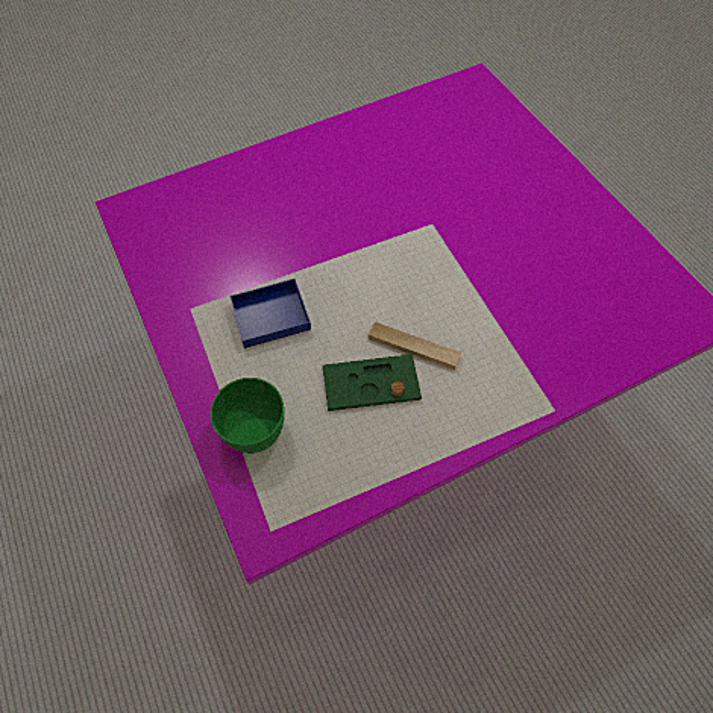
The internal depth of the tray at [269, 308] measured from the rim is 1.0 in.
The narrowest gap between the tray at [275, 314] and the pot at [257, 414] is 3.8 in.
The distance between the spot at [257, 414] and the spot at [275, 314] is 8.1 in.
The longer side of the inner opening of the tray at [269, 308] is 4.8 in.
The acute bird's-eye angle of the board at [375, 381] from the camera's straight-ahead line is 81 degrees.
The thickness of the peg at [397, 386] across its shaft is 0.8 in.
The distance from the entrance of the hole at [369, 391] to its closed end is 0.3 in.
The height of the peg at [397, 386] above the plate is 0.5 in.
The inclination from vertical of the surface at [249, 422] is 90 degrees.
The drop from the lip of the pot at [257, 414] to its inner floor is 2.3 in.
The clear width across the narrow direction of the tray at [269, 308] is 3.9 in.
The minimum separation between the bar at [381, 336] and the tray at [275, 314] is 4.2 in.
